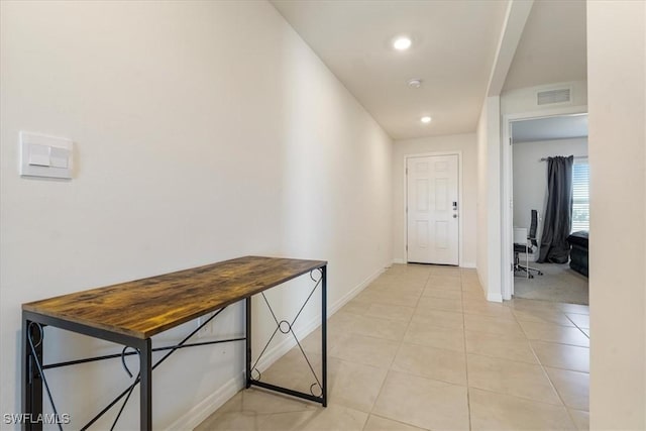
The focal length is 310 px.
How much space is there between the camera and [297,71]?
237 centimetres

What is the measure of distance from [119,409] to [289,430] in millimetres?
723

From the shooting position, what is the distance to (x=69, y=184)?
3.31 ft

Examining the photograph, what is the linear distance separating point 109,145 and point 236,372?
53.0 inches

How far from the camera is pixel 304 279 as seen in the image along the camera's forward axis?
8.18 ft

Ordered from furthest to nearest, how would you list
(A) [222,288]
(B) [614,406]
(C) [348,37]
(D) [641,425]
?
(C) [348,37] > (A) [222,288] > (B) [614,406] > (D) [641,425]

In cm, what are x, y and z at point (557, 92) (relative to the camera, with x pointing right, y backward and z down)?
(249, -324, -130)

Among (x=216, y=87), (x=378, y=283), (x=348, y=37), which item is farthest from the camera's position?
(x=378, y=283)

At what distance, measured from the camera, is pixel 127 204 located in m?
1.18

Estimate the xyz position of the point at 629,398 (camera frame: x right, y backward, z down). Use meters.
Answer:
(0.70, -0.70, 0.42)

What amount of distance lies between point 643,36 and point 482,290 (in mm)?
3701

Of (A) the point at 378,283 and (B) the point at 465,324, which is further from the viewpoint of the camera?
(A) the point at 378,283

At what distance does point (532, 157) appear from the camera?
632cm

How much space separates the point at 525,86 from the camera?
3.31 m

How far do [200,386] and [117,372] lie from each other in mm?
454

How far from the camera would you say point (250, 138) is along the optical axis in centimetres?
185

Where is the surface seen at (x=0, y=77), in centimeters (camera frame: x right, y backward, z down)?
(-89, -85, -38)

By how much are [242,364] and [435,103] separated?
11.8 feet

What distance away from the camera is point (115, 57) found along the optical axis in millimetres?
1131

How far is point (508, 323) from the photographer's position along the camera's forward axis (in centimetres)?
273

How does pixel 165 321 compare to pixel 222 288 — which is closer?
pixel 165 321

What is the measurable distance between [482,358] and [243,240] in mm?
1790

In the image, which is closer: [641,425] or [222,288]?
[641,425]
